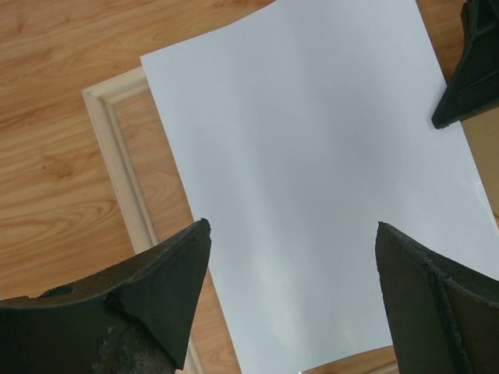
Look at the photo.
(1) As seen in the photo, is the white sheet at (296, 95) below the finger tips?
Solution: No.
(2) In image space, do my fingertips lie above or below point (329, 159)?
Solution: Below.
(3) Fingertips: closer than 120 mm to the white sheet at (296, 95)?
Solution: No.
